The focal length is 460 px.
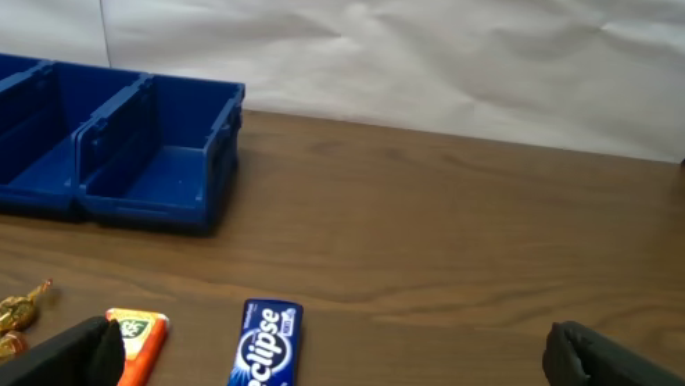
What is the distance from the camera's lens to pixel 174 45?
0.567m

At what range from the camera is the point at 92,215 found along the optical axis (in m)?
0.369

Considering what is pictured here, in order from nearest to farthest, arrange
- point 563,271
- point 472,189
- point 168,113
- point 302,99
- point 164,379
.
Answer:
point 164,379 < point 563,271 < point 168,113 < point 472,189 < point 302,99

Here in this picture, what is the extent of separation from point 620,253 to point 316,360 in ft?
1.078

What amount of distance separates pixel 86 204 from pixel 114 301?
8.8 cm

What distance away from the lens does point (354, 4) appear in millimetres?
542

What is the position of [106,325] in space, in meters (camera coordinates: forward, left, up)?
(0.087, 0.045, -0.025)

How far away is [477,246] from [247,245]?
0.208 meters

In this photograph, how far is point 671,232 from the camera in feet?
1.614

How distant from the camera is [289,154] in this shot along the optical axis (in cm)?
52.5

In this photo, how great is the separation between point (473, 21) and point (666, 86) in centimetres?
27.4

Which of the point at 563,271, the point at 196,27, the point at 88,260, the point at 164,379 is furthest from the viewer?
the point at 196,27

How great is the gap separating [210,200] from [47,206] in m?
0.127

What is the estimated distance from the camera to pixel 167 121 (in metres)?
0.480

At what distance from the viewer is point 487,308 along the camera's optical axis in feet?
1.162

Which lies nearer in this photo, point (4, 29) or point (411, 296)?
point (411, 296)

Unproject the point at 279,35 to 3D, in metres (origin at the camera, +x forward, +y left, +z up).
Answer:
(0.562, 0.079, 0.197)

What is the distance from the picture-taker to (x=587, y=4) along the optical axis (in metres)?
0.538

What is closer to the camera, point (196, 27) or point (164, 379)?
point (164, 379)

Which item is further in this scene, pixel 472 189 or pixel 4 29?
pixel 4 29

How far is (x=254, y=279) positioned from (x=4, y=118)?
0.264 meters

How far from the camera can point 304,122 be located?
23.66 inches

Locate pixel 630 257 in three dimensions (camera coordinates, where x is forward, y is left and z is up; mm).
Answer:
(440, -278, -62)
